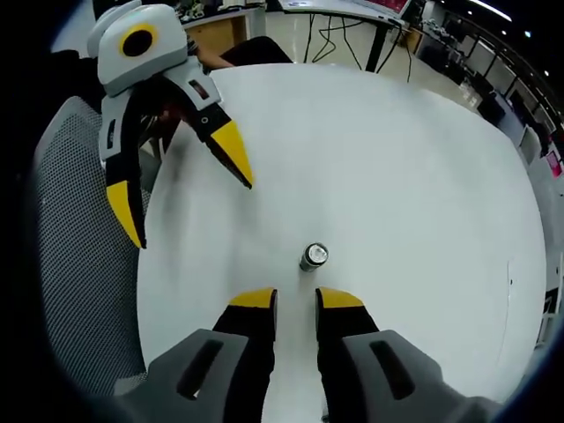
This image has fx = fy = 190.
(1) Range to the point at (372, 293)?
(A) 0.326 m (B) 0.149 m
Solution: (B)
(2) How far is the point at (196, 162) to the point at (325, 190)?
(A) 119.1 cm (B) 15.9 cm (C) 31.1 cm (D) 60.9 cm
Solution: (B)
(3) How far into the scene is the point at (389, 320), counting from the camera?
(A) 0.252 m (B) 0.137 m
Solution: (B)
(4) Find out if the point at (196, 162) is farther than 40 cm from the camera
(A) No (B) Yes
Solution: (A)
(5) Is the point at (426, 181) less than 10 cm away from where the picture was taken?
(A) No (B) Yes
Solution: (A)
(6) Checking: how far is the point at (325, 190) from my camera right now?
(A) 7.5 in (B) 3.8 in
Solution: (A)
